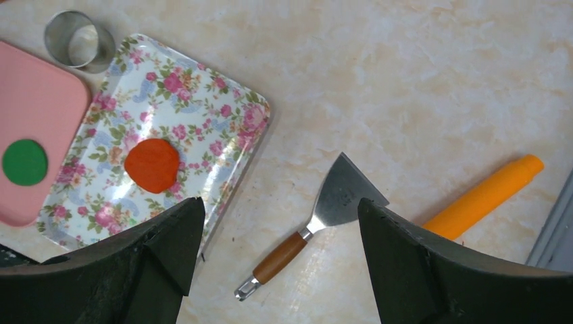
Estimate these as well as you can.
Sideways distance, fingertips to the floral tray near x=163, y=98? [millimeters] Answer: left by 157 mm
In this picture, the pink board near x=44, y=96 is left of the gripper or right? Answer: left
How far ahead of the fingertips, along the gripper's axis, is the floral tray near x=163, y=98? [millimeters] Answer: 233 mm
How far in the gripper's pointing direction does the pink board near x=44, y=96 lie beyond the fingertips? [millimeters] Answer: 241 mm
